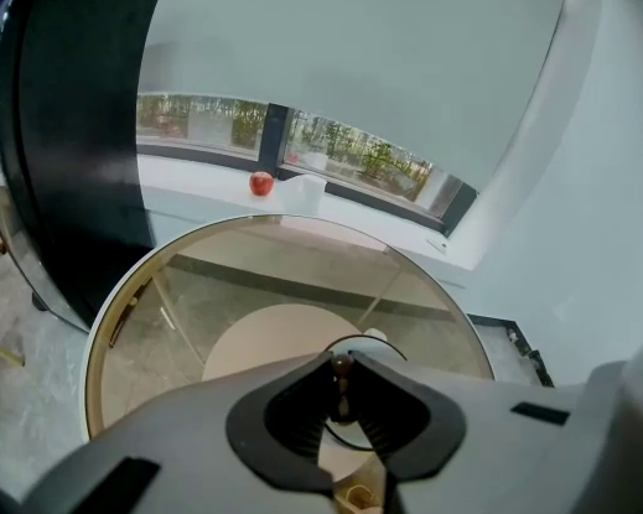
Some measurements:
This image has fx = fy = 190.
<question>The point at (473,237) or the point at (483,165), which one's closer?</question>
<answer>The point at (483,165)</answer>
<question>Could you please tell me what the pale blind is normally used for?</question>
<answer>Blocking light and giving privacy</answer>
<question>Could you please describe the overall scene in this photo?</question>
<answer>A black gripper is held over a round glass-topped table in a bright room with pale walls. Behind the table is a white window ledge with a piece of fruit on it, and a pale blind covers the upper part of the window. Greenery can be seen outside through the uncovered lower part.</answer>
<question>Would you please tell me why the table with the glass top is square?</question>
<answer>The glass-topped table is actually round, not square.</answer>
